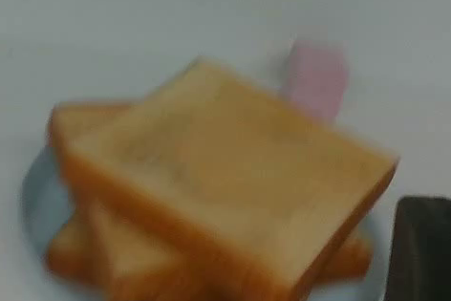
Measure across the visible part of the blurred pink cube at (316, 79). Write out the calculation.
True size ≈ 4.5 cm
Edges: (281, 71), (347, 87)
Apparent size = sqrt((347 - 281)^2 + (87 - 71)^2) = 68 px
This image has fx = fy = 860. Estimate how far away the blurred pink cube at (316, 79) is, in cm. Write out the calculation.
Depth = focal length * true size / apparent size = 860 * 4.5 / 68 = 56.9 cm
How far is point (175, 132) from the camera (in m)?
0.384
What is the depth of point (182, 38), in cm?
60.1
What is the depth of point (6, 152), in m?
0.461
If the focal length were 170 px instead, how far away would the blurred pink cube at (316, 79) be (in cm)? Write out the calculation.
Depth = focal length * true size / apparent size = 170 * 4.5 / 68 = 11.2 cm
